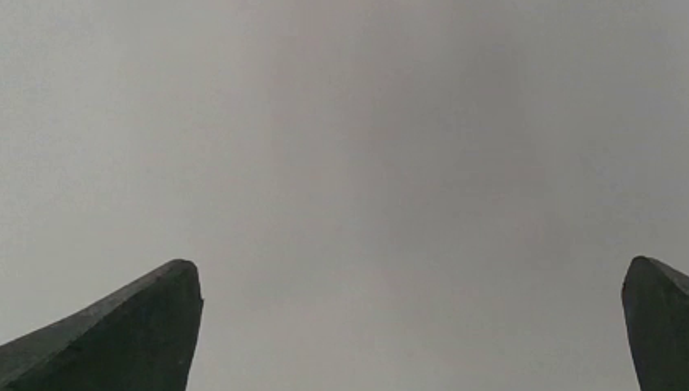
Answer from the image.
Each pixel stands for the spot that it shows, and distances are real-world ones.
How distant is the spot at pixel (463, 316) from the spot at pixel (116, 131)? Somewhere around 166 mm.
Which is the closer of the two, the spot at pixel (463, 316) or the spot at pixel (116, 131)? The spot at pixel (463, 316), by the look of it.
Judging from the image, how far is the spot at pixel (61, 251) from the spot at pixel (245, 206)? 81 mm or so.
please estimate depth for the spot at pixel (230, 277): Somewhere near 264 mm.
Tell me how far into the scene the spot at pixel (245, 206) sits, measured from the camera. 270 mm, roughly.
